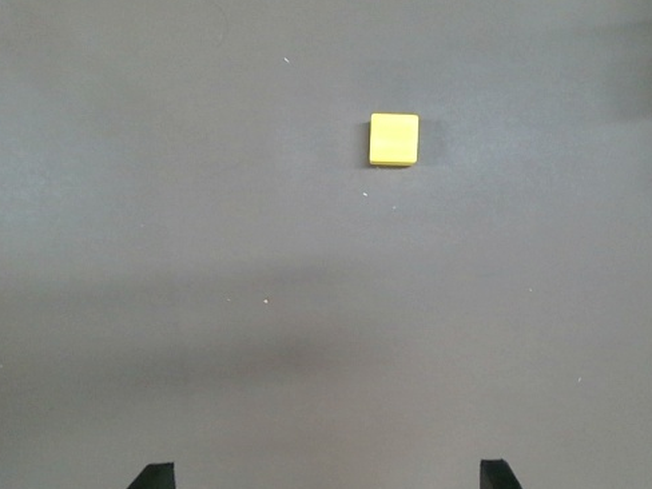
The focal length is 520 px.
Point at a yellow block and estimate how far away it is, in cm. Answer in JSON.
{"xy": [396, 140], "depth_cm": 54.2}
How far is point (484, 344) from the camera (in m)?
0.62
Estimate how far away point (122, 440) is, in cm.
65.5
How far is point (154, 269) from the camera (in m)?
0.62
